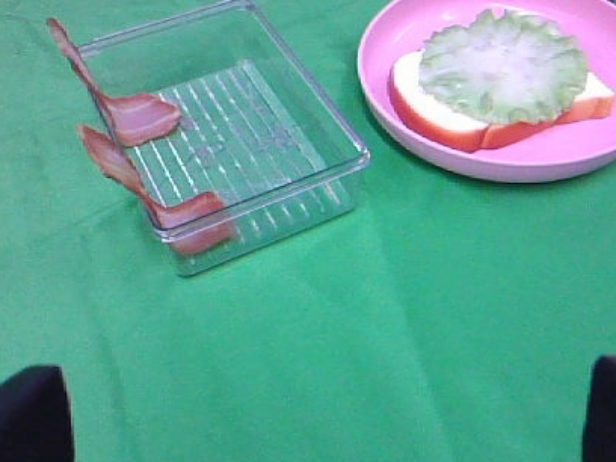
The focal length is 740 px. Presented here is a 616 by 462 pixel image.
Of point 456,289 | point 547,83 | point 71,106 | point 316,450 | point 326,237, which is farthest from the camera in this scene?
point 71,106

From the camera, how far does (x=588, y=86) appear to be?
0.500 metres

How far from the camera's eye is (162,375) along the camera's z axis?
1.322 feet

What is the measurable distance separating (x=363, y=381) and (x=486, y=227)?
13.1cm

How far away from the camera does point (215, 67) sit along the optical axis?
0.564 metres

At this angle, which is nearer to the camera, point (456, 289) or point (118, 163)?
point (118, 163)

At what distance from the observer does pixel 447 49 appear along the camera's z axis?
1.734 ft

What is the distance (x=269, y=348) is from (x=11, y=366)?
0.457 feet

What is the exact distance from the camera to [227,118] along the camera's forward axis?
20.88 inches

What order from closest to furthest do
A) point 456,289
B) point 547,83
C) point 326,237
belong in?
point 456,289
point 326,237
point 547,83

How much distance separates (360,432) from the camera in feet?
1.237

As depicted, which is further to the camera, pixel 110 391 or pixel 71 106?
pixel 71 106

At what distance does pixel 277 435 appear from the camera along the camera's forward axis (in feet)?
1.242

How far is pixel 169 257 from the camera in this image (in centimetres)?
45.3

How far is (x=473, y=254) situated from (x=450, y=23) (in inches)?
8.58

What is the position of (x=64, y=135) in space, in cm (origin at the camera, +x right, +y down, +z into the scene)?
(-17.1, -6.7, 52.7)

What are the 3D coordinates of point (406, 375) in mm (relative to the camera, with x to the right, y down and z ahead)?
(53, 77, 396)

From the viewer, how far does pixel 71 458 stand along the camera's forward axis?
12.3 centimetres

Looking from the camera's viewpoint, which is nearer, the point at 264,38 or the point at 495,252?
the point at 495,252

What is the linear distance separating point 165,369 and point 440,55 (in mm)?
287

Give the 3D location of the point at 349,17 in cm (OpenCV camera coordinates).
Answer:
(3.4, -17.4, 60.4)

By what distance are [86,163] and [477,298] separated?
0.898ft

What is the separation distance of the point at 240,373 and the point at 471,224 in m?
0.170
